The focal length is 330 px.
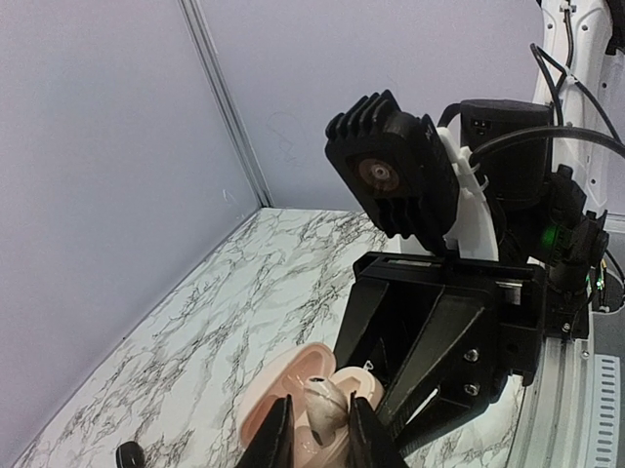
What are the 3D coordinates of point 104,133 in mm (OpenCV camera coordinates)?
(-446, -225, 565)

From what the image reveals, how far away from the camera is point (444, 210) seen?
0.374 feet

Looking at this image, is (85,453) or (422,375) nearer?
(422,375)

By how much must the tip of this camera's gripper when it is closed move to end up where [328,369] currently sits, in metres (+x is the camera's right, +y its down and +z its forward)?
(0.003, -0.006, 0.023)

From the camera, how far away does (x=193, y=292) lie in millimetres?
673

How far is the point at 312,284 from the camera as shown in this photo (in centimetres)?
58.5

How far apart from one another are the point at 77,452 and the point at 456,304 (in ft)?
2.085

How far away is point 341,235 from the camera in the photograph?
684 millimetres

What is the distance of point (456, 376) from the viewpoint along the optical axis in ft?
0.397

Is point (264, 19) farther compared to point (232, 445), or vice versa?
point (264, 19)

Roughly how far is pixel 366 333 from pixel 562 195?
17.9 centimetres

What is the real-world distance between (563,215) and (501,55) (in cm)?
40.1

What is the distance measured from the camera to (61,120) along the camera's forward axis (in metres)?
0.481

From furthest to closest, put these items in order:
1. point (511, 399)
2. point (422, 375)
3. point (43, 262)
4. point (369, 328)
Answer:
point (43, 262)
point (511, 399)
point (369, 328)
point (422, 375)

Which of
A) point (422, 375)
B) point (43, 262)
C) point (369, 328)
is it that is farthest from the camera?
point (43, 262)

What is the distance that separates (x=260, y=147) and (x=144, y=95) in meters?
0.343

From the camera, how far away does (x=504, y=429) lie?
280 millimetres

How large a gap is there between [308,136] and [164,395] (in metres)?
0.624

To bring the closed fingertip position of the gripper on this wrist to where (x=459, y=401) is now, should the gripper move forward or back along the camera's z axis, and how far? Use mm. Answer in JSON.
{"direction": "forward", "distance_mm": 30}

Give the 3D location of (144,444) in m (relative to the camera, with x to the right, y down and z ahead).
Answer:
(-0.264, 0.308, 0.385)

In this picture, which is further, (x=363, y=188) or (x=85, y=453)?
(x=85, y=453)

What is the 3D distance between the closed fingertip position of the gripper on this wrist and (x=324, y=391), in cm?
0.8

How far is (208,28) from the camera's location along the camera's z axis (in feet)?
2.248

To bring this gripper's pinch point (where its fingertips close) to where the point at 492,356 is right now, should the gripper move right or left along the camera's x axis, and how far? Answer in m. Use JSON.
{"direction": "right", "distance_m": 0.071}

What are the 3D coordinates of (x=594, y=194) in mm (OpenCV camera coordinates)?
(306, -51, 275)

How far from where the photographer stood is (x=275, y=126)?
0.785 metres

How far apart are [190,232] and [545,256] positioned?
74.9 centimetres
